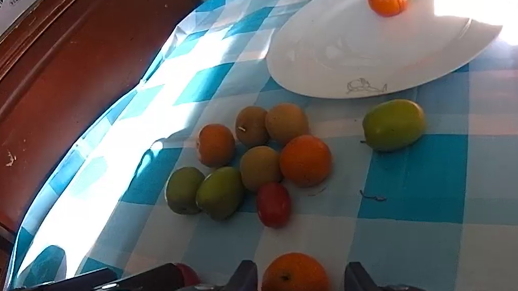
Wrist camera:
An instruction says 'move ___ from the lone green fruit near [394, 123] to reach the orange near [297, 286]' in the camera's view. Which word would make it wrong, right or left?
right
Which way would a fan aimed from the lone green fruit near [394, 123] at the orange near [297, 286] push the air, left or right as seen by the camera?
left
